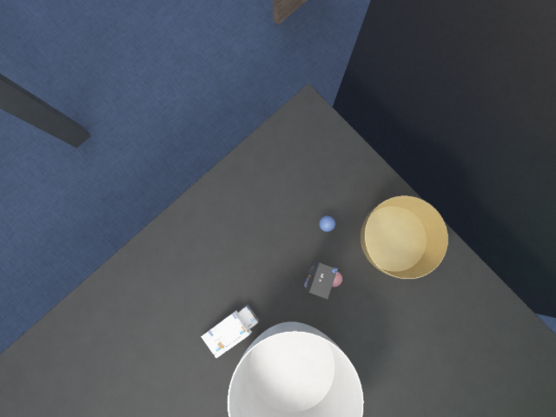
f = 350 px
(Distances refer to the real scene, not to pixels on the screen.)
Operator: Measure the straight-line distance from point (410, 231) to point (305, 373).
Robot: about 440 mm
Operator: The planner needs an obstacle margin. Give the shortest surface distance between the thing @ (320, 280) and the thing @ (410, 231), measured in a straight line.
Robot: about 89 mm
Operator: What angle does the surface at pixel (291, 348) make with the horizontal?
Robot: about 0°
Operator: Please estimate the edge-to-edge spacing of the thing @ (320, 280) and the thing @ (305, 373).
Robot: about 69 mm
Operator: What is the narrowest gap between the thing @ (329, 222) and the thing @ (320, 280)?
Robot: about 79 mm
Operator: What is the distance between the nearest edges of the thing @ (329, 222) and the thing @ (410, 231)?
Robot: about 64 mm
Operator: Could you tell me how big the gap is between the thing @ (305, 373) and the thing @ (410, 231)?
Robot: about 191 mm
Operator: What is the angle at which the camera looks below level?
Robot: about 83°
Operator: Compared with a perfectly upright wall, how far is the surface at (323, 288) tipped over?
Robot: about 90°
